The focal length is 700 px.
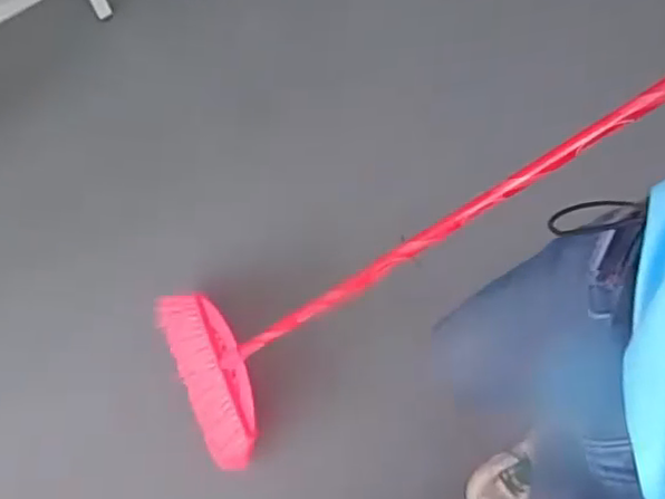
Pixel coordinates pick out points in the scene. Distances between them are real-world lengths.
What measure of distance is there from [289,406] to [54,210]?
1.05m

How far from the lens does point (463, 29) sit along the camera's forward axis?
5.735 ft

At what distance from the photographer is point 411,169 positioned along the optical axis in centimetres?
207.9

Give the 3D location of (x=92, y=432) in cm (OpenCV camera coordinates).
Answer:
(-72.2, 54.8, 213.2)

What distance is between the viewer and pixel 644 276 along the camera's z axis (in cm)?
40.8

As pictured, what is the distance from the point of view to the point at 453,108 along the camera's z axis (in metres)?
1.95

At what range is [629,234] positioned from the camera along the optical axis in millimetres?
498

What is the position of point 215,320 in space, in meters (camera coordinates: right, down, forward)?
(-0.205, 0.125, 1.238)

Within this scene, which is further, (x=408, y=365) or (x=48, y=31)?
(x=48, y=31)

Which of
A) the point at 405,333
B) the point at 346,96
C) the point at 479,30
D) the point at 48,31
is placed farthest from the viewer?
the point at 346,96

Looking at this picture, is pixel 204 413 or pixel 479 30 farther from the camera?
pixel 479 30

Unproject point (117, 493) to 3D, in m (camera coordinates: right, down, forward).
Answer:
(-0.642, 0.729, 2.132)

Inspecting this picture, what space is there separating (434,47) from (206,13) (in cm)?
58.6

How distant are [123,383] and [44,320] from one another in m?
0.31

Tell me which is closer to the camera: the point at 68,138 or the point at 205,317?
the point at 205,317

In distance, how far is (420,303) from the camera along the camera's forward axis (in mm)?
1155

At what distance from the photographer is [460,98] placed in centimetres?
191.8

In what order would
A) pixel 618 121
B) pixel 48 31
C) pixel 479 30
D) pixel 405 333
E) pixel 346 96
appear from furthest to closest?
1. pixel 346 96
2. pixel 479 30
3. pixel 48 31
4. pixel 405 333
5. pixel 618 121

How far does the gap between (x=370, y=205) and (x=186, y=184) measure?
562 millimetres

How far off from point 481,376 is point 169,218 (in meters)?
1.45

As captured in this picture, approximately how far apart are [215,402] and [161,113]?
0.88 meters

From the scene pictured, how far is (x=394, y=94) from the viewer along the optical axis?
1935 millimetres

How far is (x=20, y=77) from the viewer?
159.6 cm
